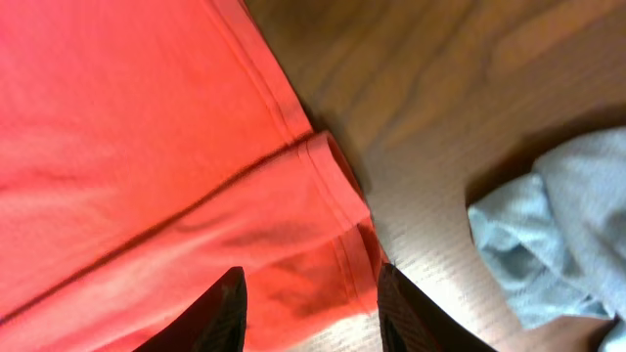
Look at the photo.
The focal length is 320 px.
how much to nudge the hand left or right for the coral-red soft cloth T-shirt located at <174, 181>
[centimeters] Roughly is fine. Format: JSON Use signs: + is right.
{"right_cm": -9}
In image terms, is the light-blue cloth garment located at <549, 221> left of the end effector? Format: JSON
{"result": false}
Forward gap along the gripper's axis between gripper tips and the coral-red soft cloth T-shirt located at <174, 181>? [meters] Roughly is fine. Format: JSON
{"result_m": 0.11}
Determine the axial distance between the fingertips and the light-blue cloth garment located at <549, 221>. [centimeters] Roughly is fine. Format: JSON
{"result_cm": 7}
